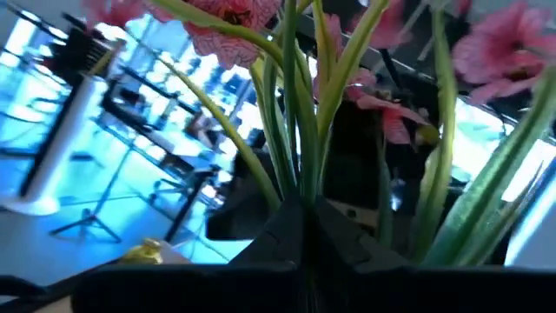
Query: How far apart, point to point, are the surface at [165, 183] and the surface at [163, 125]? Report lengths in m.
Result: ~1.09 m
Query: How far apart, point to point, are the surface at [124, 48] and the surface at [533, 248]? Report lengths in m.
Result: ~3.92 m
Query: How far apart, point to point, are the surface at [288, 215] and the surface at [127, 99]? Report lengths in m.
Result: ~2.60 m
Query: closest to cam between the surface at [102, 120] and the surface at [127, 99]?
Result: the surface at [127, 99]
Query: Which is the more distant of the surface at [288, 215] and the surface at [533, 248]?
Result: the surface at [533, 248]
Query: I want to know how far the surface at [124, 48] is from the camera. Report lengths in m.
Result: ~1.95 m
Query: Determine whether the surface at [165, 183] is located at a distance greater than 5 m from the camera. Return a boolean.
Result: false
